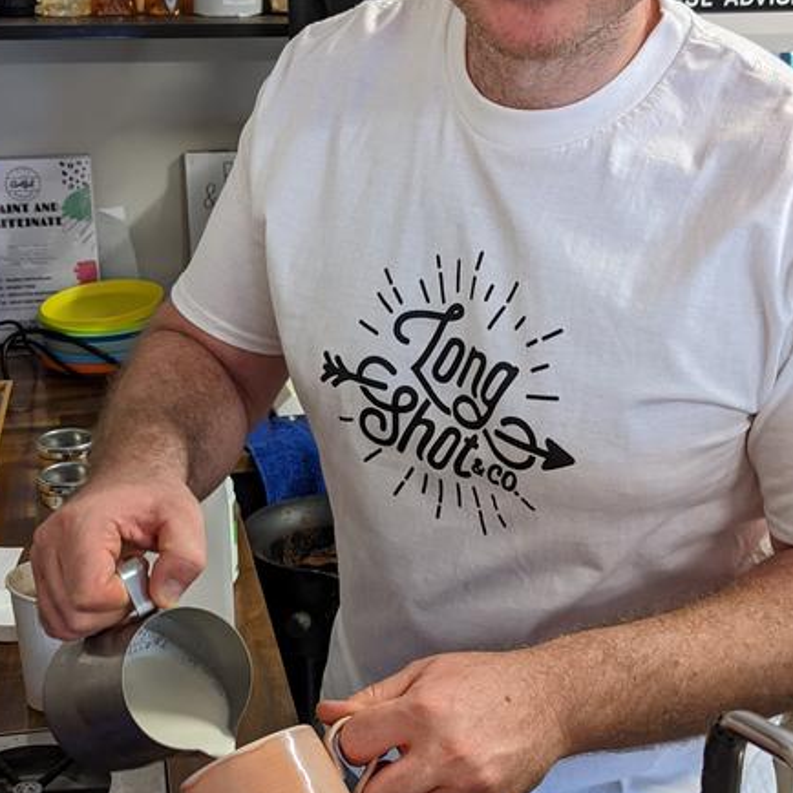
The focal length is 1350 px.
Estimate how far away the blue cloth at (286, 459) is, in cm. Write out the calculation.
Edge pixels: (272, 414), (290, 500)
Actual span ≈ 13.5 cm
Apparent span = sqrt((290 - 272)^2 + (500 - 414)^2) = 88 px
Distance from the camera = focal length * actual span / apparent span = 1350 * 13.5 / 88 = 207.1 cm
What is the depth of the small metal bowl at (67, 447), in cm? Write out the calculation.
Edge pixels: (36, 447), (92, 440)
Actual span ≈ 7.3 cm
Apparent span = sqrt((92 - 36)^2 + (447 - 440)^2) = 56 px
Distance from the camera = focal length * actual span / apparent span = 1350 * 7.3 / 56 = 176.0 cm
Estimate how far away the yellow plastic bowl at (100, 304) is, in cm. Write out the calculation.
Edge pixels: (38, 312), (160, 301)
Actual span ≈ 20.3 cm
Apparent span = sqrt((160 - 38)^2 + (312 - 301)^2) = 122 px
Distance from the camera = focal length * actual span / apparent span = 1350 * 20.3 / 122 = 224.6 cm
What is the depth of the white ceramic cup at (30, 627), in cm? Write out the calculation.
Edge pixels: (18, 564), (41, 713)
Actual span ≈ 14.6 cm
Apparent span = sqrt((41 - 18)^2 + (713 - 564)^2) = 151 px
Distance from the camera = focal length * actual span / apparent span = 1350 * 14.6 / 151 = 130.5 cm
